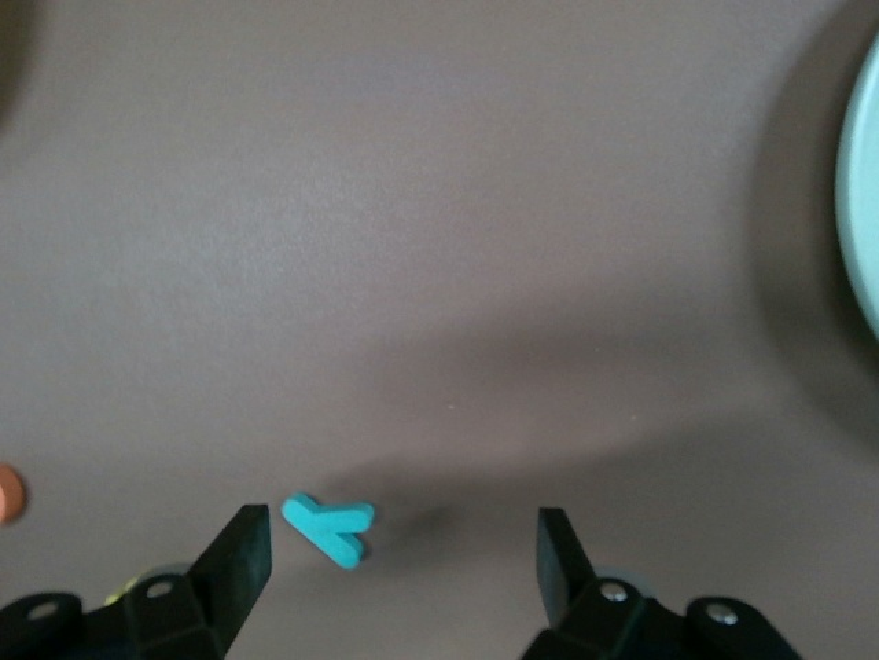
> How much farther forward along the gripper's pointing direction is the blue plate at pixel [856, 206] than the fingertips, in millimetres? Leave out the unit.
8
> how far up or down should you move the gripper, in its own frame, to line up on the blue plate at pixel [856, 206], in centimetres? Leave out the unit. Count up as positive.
9.8
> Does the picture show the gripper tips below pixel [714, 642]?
no
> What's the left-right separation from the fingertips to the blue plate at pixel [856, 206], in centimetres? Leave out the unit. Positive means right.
13.8
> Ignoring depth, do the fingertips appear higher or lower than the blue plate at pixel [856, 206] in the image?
lower
